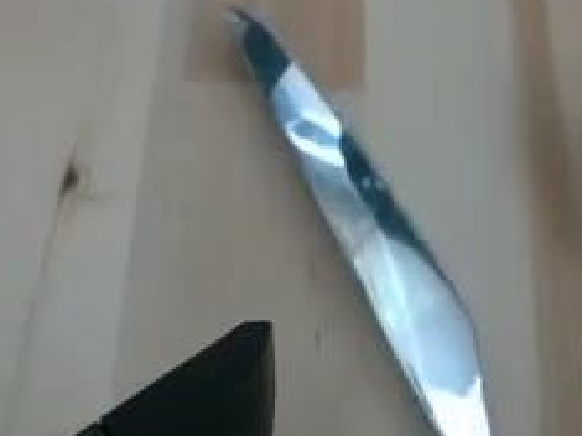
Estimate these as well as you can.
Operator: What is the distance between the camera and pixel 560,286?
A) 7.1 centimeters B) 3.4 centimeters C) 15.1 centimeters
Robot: C)
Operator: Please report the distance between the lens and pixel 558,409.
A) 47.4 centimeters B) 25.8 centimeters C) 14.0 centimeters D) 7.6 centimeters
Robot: C)
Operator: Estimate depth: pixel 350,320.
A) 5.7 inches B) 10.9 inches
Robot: A)
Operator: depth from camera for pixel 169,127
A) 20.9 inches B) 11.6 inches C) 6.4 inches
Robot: C)
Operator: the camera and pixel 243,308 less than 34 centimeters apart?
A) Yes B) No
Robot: A)
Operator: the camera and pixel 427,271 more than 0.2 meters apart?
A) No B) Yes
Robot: A)
